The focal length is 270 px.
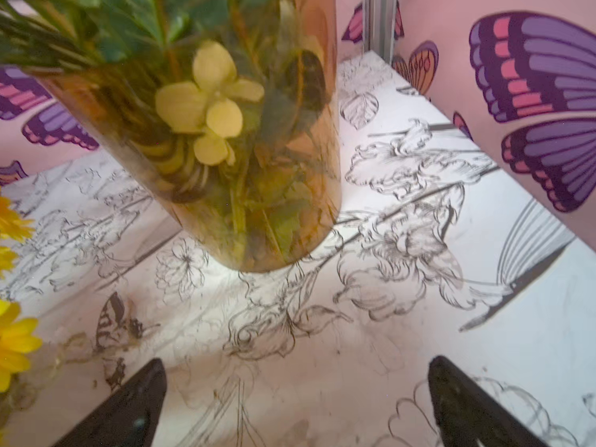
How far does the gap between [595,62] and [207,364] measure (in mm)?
330

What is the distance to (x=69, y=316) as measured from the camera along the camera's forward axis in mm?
237

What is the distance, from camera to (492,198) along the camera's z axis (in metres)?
0.22

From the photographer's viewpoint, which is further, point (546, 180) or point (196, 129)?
point (546, 180)

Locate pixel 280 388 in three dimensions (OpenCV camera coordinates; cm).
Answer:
(-1.2, 9.8, 17.3)

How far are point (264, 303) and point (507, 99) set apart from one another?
0.922 feet

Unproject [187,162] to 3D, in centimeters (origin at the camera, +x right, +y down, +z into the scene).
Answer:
(-5.4, -2.8, 13.0)

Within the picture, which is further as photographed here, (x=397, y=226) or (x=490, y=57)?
(x=490, y=57)

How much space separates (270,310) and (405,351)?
9.5cm

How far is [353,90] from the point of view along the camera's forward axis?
13.53 inches

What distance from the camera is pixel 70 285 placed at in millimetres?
256

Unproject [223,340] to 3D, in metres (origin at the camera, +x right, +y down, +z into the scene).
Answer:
(-0.055, 0.080, 0.198)

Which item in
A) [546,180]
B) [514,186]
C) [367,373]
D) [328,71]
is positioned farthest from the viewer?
[546,180]

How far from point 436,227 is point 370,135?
124 mm

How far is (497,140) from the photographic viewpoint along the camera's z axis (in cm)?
27.8

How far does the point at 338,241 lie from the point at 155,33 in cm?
17.5

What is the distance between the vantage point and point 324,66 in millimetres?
134

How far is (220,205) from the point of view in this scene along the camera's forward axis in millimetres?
158

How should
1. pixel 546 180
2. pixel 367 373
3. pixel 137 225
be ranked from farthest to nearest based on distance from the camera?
1. pixel 137 225
2. pixel 546 180
3. pixel 367 373

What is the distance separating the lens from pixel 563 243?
0.19 metres

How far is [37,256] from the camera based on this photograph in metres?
0.29

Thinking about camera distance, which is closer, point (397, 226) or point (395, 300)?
point (395, 300)

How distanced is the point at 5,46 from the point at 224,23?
74mm
